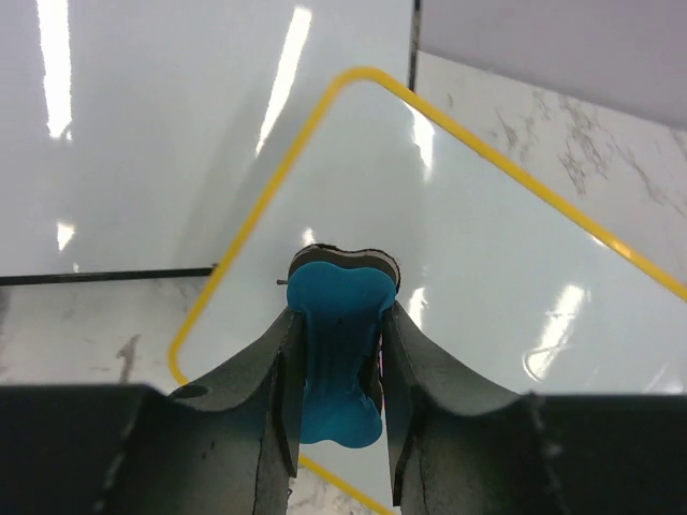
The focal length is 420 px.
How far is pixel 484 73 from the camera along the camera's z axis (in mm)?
468

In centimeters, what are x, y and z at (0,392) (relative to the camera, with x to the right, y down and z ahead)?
(-2.8, 1.1, 3.3)

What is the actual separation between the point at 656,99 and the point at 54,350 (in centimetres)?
65.8

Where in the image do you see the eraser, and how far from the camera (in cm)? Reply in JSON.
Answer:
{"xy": [338, 354], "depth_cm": 13.5}

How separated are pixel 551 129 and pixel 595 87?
91 millimetres

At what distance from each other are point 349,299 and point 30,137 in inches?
8.51

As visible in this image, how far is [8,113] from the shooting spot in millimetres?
223

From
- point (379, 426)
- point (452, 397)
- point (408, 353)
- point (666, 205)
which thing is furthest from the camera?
point (666, 205)

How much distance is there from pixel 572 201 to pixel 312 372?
15.75 inches

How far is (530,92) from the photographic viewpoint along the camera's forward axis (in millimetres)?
479

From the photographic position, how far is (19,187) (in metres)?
0.233

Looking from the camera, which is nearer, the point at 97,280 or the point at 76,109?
the point at 76,109

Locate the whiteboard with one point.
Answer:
(472, 279)

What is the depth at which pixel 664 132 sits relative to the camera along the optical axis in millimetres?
530

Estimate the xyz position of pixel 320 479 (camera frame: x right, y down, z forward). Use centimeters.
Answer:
(-2.0, 14.7, 27.8)

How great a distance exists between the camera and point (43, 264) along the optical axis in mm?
245

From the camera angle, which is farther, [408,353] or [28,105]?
[28,105]

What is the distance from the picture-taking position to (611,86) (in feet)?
1.608

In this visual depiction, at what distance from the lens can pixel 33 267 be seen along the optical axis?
24.4 centimetres
